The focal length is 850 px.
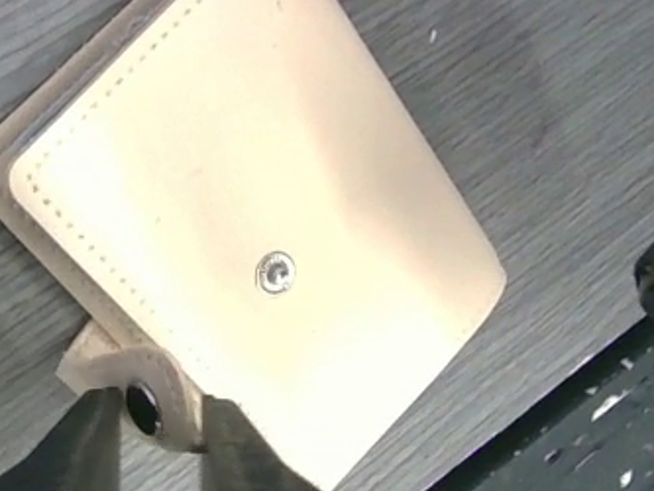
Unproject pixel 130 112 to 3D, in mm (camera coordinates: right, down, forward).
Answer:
(-34, -23, 147)

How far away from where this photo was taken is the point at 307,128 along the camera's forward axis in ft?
0.560

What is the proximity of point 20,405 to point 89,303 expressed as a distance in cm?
2.6

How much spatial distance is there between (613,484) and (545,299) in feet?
0.237

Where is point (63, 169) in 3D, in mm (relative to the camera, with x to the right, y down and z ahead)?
(-45, -13, 141)

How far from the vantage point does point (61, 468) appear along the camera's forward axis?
0.326ft

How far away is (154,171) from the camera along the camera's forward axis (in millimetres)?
151

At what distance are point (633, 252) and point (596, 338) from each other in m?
0.026

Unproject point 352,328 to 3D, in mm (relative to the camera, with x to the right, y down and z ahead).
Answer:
(5, 18, 185)

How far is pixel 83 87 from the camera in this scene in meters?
0.144

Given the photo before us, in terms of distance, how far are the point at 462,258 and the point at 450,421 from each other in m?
0.053

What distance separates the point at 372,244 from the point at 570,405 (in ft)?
0.345

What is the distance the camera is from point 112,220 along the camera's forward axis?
14.7 cm

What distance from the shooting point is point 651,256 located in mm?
120

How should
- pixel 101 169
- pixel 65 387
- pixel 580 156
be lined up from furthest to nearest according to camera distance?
pixel 580 156, pixel 65 387, pixel 101 169

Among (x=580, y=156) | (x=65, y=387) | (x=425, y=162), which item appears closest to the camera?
(x=65, y=387)

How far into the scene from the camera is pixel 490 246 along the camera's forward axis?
20.8cm

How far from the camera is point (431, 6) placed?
0.668 feet

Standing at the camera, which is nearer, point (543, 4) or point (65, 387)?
point (65, 387)

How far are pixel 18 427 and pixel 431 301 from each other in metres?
0.095

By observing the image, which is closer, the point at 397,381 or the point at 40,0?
the point at 40,0

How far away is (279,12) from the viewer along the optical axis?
16.4 cm

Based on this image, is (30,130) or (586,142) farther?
(586,142)
